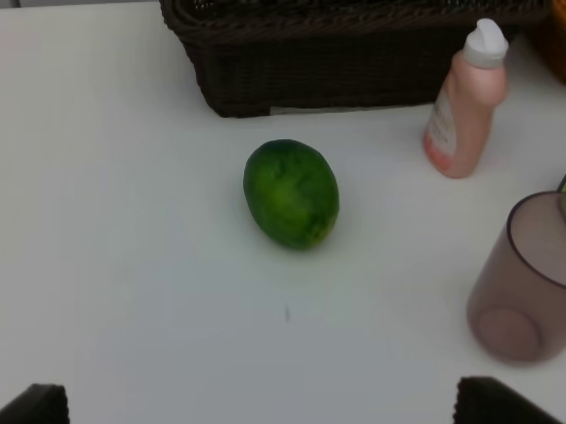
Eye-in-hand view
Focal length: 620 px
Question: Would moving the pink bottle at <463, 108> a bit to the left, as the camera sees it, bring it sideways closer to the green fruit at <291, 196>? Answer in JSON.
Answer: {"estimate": "yes"}

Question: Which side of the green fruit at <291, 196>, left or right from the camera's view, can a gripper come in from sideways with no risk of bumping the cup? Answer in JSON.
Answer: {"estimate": "left"}

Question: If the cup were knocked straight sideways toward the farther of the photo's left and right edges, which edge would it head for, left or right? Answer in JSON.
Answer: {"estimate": "left"}

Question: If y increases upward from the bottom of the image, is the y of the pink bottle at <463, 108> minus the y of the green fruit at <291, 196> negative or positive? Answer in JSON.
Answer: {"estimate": "positive"}

